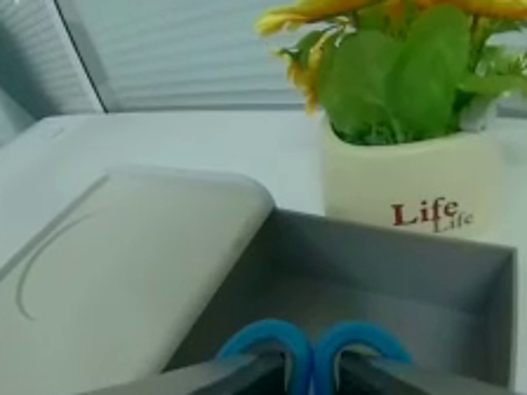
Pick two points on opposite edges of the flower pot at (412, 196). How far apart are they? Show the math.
Real size: about 11.1 cm
Edges: (321, 171), (504, 187)
Size in pixels = sqrt((504 - 321)^2 + (187 - 171)^2) = 184 px
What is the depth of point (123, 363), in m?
0.118
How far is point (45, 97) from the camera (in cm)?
73.3
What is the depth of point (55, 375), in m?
0.116
